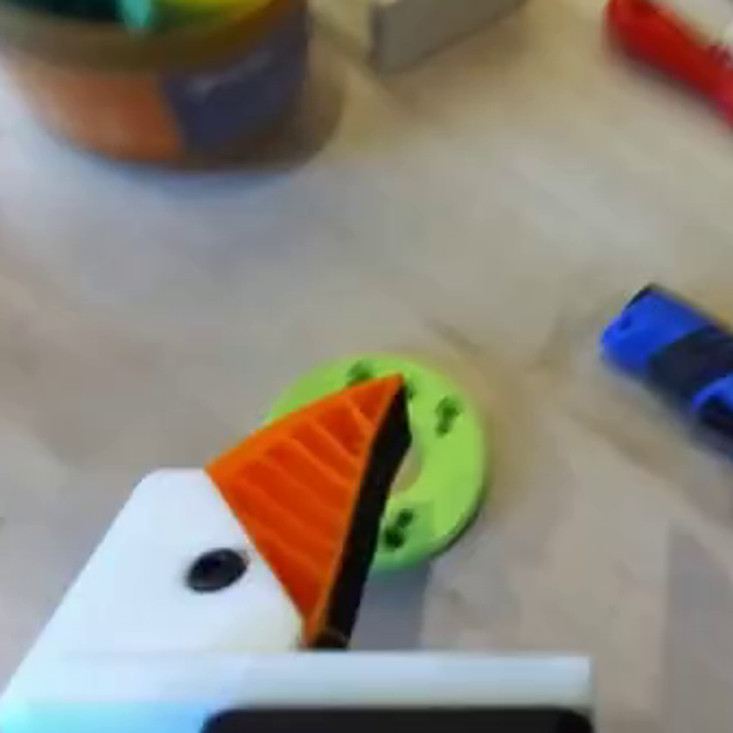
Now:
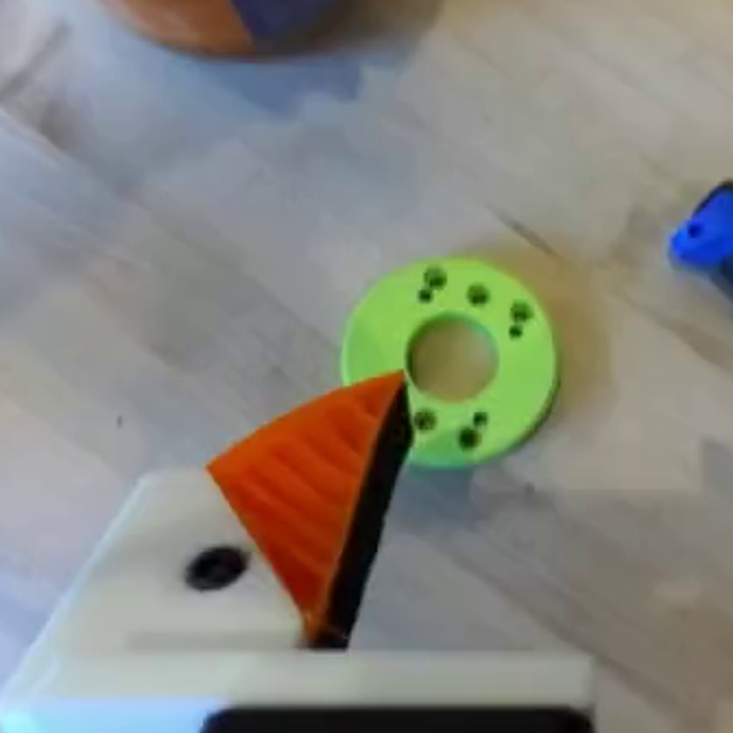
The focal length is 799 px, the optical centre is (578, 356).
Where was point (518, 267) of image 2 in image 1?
[445, 367]
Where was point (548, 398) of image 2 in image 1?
[477, 496]
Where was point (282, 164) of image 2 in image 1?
[205, 268]
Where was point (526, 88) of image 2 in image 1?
[454, 207]
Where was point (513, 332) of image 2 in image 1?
[441, 429]
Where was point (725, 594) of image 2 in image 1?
[664, 710]
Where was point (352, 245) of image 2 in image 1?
[273, 346]
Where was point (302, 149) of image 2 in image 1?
[227, 254]
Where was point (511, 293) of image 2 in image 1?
[440, 389]
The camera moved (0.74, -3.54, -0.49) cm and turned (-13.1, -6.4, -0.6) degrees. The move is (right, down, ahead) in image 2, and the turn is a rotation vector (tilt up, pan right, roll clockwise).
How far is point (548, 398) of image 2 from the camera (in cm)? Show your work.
In image 1: (477, 496)
Lens distortion: small
Corrected for the turn = (477, 496) rotated by (13.1, 6.4, 0.6) degrees = (567, 311)
Shift in y = 311 - 398 = -87 px
Pixels from centre = 311 - 356 = -45 px
Depth = (focal length × move down - pixels from centre × move ahead) / shift = (799 × (-3.54) - (-45) × (-0.49)) / (-87) = (-2828.46 - 22.05) / (-87) = -2850.51 / (-87) = 32.8 cm
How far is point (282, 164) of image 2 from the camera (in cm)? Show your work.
In image 1: (205, 268)
Lens distortion: small
Corrected for the turn = (205, 268) rotated by (13.1, 6.4, 0.6) degrees = (295, 80)
Shift in y = 80 - 164 = -84 px
Pixels from centre = 80 - 356 = -276 px
Depth = (focal length × move down - pixels from centre × move ahead) / shift = (799 × (-3.54) - (-276) × (-0.49)) / (-84) = (-2828.46 - 135.24) / (-84) = -2963.7 / (-84) = 35.3 cm
